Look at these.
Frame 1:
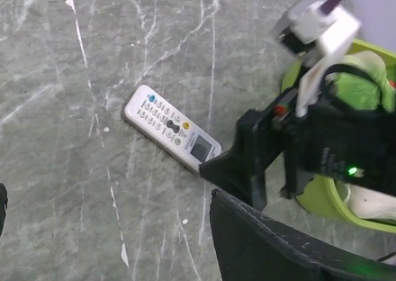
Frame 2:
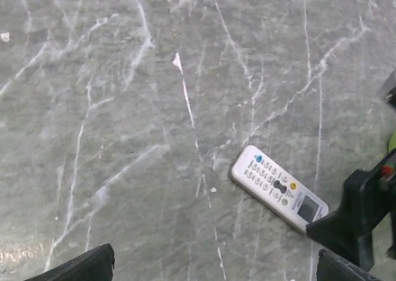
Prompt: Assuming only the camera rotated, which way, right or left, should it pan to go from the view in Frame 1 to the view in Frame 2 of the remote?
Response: left

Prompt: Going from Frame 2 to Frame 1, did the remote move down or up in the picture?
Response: up

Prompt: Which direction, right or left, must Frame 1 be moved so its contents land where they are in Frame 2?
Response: right

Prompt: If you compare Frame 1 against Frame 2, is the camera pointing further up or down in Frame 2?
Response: up

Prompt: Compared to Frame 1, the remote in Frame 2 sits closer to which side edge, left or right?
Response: right

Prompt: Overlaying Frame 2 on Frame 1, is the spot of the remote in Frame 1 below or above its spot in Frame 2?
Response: above

